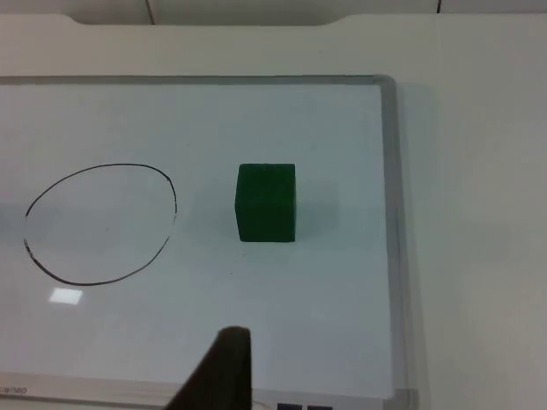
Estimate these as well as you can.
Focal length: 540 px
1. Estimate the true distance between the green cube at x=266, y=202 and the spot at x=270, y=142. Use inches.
5.4 in
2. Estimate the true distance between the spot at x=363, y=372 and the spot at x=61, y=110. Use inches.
17.6 in
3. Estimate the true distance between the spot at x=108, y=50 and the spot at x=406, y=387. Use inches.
21.8 in
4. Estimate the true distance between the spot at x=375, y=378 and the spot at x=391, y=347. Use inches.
1.1 in
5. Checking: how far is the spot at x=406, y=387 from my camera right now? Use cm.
37.5 cm from the camera.
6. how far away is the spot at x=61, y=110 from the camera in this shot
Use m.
Around 0.618 m.
